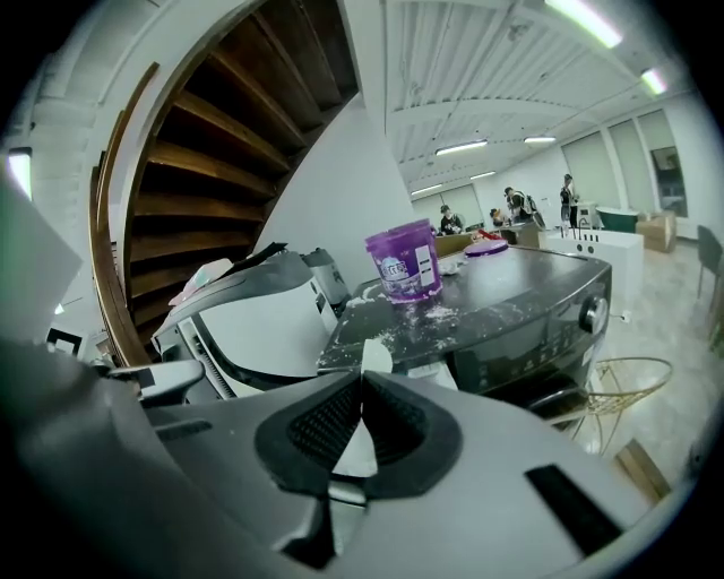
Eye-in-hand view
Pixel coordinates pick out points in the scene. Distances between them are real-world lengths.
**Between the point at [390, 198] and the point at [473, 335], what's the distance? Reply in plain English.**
Roughly 1517 mm.

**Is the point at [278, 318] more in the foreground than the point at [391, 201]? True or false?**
True.

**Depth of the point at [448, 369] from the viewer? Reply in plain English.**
About 211 mm.

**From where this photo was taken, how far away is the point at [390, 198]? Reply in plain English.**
It's 1433 mm away.

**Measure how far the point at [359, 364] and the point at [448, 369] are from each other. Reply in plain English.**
approx 127 mm

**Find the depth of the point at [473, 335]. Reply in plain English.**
About 190 mm from the camera.

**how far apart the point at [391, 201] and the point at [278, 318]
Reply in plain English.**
Around 1415 mm.

